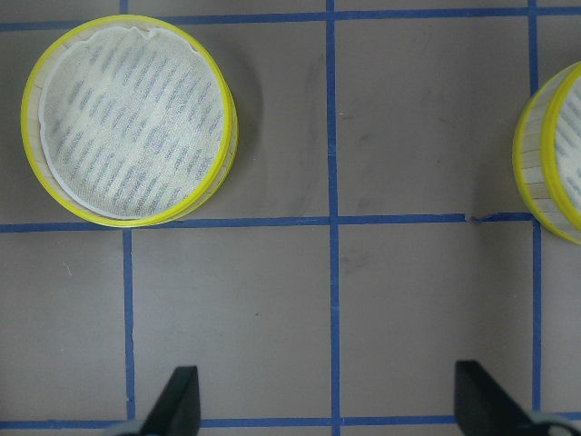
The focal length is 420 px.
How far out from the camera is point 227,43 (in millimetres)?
489

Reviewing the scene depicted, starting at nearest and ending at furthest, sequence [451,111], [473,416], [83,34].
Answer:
[473,416], [83,34], [451,111]

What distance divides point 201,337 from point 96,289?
0.448 feet

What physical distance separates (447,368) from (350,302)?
0.455 feet

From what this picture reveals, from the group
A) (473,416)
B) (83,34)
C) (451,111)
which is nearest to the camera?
(473,416)

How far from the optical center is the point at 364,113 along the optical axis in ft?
1.61

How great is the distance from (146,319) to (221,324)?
8.9 cm

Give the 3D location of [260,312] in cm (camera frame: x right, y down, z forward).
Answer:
(-4.3, 11.6, 49.7)

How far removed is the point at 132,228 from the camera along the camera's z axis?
1.629ft

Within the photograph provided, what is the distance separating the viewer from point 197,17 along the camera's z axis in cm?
48.9

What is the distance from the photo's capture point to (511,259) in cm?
49.3

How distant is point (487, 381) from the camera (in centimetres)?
12.8

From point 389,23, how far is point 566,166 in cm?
25.6

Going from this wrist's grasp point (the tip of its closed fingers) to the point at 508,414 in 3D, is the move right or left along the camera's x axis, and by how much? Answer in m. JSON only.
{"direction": "right", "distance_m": 0.046}

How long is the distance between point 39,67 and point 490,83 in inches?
19.53

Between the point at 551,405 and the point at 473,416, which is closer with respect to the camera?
the point at 473,416

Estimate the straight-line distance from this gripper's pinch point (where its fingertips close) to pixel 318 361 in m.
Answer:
0.36

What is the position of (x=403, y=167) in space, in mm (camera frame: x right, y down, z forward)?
(126, -56, 491)

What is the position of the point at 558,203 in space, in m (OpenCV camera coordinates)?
(0.271, -0.013, 0.432)

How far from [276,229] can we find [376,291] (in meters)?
0.14

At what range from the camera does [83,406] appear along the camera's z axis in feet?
1.65

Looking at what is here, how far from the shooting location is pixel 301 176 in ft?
1.62

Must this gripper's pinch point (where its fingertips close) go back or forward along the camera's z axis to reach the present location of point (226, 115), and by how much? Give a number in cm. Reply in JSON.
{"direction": "forward", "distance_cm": 26.8}

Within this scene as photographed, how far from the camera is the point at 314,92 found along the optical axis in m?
0.49

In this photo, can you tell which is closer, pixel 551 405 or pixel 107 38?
pixel 107 38

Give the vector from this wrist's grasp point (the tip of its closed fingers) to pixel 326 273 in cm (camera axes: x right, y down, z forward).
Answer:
(2.5, 0.9, 33.5)
